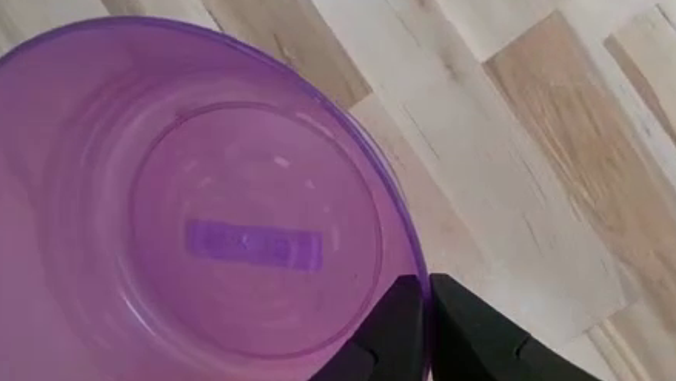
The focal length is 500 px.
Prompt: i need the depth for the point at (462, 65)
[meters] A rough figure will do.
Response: approximately 0.21 m

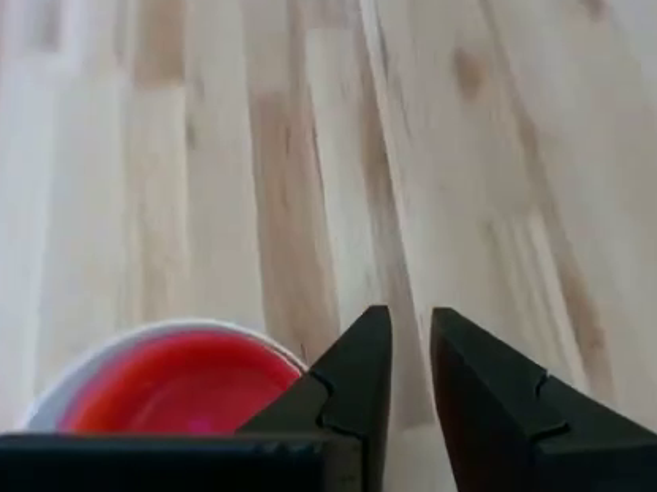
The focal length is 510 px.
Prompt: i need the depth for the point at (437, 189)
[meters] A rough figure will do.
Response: approximately 0.32 m

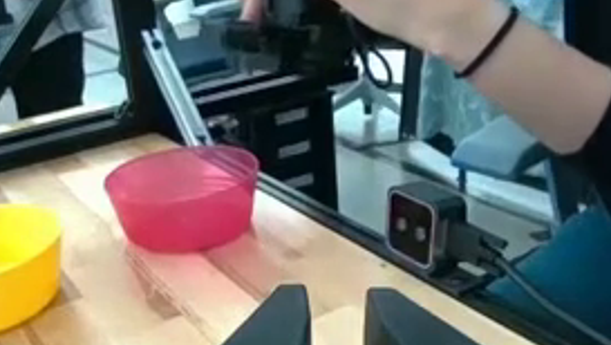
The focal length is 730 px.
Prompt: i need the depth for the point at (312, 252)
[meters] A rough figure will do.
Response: approximately 0.51 m

